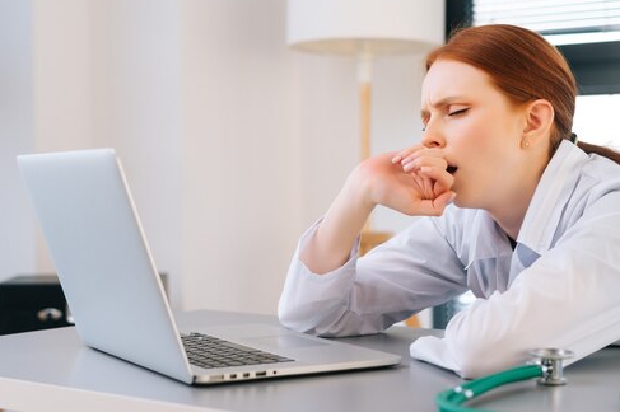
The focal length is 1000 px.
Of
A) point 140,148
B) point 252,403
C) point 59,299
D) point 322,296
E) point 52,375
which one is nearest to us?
point 252,403

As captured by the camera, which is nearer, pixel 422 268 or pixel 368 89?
pixel 422 268

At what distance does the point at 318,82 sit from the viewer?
9.93ft

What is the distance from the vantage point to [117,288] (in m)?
1.02

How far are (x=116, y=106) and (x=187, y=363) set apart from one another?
6.52 ft

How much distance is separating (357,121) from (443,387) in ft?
6.76

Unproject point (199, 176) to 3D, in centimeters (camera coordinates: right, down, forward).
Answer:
(-31, -8, 276)

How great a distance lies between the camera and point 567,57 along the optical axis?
2745 millimetres

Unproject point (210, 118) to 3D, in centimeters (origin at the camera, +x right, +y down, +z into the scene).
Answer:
(-28, -24, 279)

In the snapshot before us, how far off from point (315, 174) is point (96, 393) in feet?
7.11

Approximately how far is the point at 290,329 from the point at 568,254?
457 millimetres

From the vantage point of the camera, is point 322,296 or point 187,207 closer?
point 322,296

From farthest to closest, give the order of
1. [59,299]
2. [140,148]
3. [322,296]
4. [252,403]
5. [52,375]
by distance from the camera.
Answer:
[140,148] → [59,299] → [322,296] → [52,375] → [252,403]

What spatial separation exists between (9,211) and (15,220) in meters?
0.03

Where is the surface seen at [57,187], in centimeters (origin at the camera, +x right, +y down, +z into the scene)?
(-27, -2, 107)

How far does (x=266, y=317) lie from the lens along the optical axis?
1.52 meters

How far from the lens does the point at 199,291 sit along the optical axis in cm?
276

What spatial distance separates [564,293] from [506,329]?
0.07 m

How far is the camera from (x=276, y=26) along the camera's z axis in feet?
9.86

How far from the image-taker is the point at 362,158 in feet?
8.52

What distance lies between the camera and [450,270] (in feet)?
5.02

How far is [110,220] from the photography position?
38.1 inches

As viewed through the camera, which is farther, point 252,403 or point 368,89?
point 368,89
